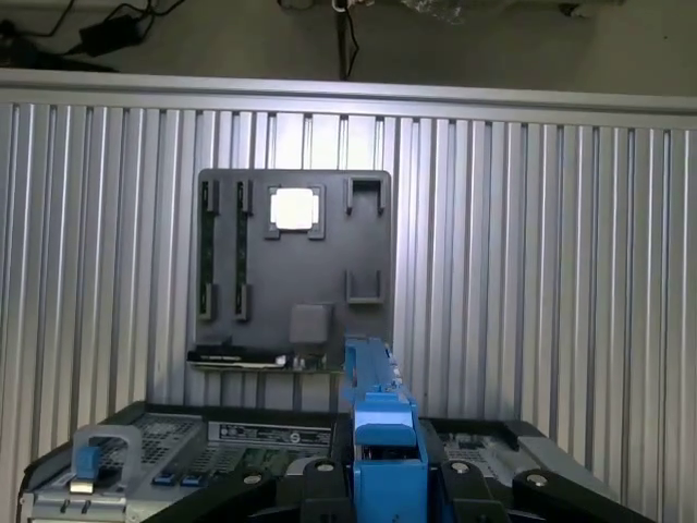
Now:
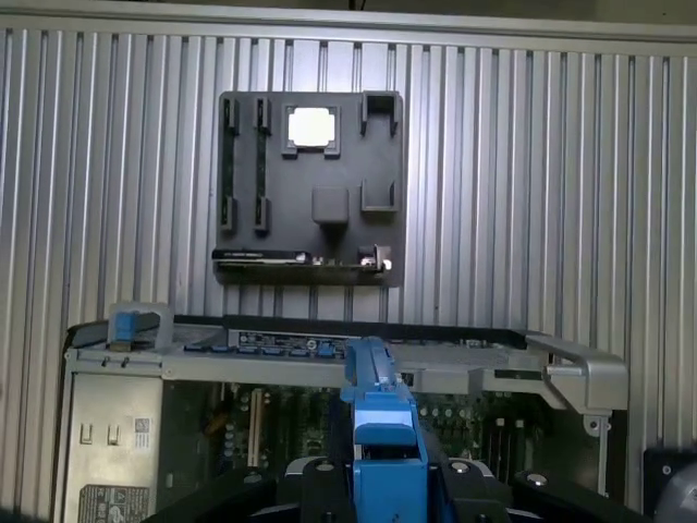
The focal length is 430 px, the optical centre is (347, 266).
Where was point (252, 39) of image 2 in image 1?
[233, 112]
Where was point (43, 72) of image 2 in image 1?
[14, 147]
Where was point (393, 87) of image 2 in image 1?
[381, 163]
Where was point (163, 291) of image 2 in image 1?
[141, 377]
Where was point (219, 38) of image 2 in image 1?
[198, 111]
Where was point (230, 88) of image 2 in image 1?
[210, 164]
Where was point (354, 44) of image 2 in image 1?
[340, 116]
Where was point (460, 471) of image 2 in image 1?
on the gripper
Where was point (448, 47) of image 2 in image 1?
[438, 119]
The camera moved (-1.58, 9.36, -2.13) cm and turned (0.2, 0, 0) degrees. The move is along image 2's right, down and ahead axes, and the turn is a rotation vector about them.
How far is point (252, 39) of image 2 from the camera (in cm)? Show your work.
Same point in image 1: (233, 112)
Lens distortion: small
Without the rotation = (233, 112) rotated by (-0.2, 0, 0) degrees = (233, 114)
Disparity in y = 114 - 39 = 75 px
Pixels from centre = 114 - 266 = -152 px
Depth = (focal length * move down - pixels from centre * move ahead) / disparity = (430 * 9.36 - (-152) * (-2.13)) / 75 = (4024.8 - 323.76) / 75 = 3701.04 / 75 = 49.3 cm
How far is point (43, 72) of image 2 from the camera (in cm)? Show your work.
Same point in image 1: (14, 147)
Lens distortion: small
Without the rotation = (14, 147) rotated by (-0.2, 0, 0) degrees = (14, 149)
Disparity in y = 149 - 72 = 77 px
Pixels from centre = 149 - 266 = -117 px
Depth = (focal length * move down - pixels from centre * move ahead) / disparity = (430 * 9.36 - (-117) * (-2.13)) / 77 = (4024.8 - 249.21) / 77 = 3775.59 / 77 = 49.0 cm
